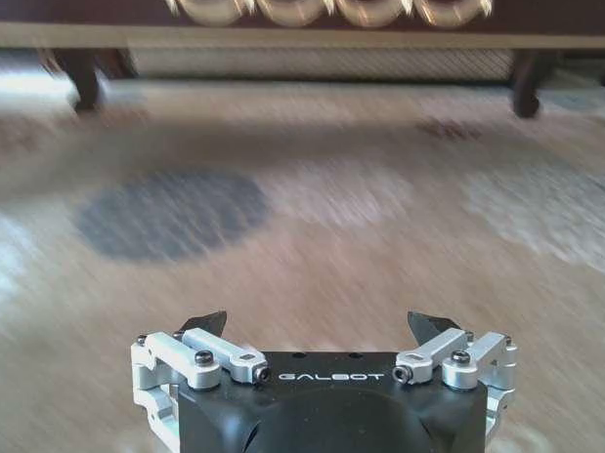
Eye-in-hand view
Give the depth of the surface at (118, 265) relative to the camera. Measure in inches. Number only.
23.2
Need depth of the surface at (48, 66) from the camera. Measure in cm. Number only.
178.3
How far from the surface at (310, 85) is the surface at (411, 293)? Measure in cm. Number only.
136.1
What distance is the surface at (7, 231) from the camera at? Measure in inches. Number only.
25.9
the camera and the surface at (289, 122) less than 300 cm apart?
yes
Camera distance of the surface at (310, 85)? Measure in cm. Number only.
169.6
